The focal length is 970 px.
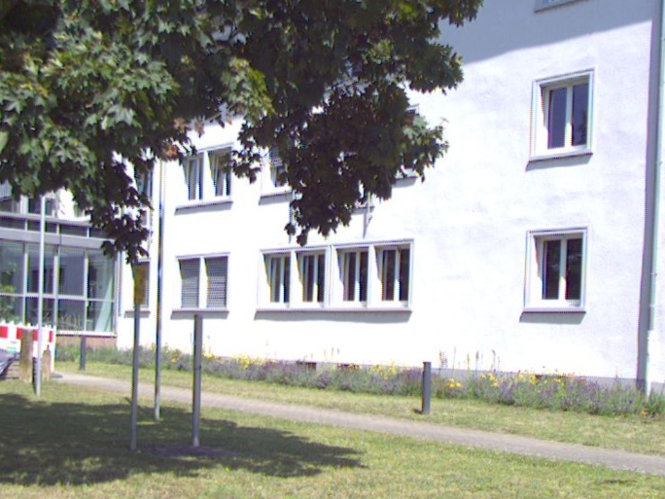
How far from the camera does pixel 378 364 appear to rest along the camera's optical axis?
75.5ft

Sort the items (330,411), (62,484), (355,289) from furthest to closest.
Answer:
1. (355,289)
2. (330,411)
3. (62,484)

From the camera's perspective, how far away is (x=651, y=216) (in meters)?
18.8

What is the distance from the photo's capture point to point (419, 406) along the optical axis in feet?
56.0

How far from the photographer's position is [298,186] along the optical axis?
31.7ft

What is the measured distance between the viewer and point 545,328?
66.0ft

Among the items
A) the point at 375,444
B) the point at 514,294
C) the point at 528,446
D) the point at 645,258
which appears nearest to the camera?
the point at 375,444

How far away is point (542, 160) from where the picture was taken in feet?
67.3

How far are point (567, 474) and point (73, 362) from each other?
2012 cm

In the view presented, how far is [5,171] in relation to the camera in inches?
238

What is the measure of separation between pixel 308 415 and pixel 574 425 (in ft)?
13.4

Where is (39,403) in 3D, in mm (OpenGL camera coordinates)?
(-4692, -2356, -14960)

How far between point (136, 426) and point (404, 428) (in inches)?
155

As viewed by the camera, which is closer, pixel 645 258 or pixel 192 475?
pixel 192 475

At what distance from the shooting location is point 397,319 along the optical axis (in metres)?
22.9

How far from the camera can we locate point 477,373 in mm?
20544

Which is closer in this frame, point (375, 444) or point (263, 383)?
point (375, 444)

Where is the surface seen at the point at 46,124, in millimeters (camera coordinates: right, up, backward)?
(-1794, 744, -6013)

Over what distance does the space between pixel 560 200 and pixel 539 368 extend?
3.29 meters

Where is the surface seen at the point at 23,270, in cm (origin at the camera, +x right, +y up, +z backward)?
(-1172, -76, -3588)

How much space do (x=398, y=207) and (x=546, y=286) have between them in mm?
4534

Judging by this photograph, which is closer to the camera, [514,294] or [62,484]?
[62,484]

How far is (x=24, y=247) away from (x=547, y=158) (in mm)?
16264
